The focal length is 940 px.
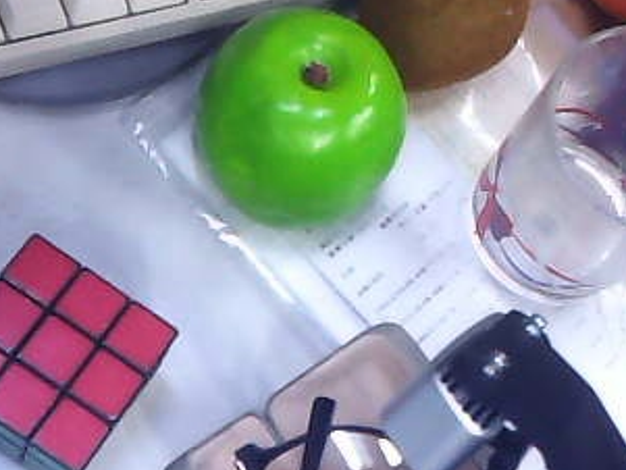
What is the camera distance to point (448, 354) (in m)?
0.245

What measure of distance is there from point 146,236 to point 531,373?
0.186 metres

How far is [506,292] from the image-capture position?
1.326 ft

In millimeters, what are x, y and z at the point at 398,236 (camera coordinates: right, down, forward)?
(36, 1, 400)

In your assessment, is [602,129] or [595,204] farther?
[602,129]

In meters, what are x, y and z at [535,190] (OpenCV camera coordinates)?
(0.082, -0.016, 0.354)

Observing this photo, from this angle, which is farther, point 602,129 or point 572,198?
point 602,129

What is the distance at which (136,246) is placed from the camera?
371 mm

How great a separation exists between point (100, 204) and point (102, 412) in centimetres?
11.0

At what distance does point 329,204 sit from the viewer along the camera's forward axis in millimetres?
353

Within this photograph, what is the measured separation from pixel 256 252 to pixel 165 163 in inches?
2.05

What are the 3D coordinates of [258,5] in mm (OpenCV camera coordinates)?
(-22, -91, 387)

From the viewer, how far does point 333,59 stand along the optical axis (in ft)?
1.126

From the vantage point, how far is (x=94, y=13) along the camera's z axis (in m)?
0.360

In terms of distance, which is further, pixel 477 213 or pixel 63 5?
pixel 477 213

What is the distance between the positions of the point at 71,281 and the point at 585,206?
0.179 m

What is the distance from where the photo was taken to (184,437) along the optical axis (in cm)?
35.0

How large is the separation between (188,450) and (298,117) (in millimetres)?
128

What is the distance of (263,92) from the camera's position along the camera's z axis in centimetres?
33.5

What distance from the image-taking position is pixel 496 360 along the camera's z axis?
237 millimetres

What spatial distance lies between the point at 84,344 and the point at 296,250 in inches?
4.61
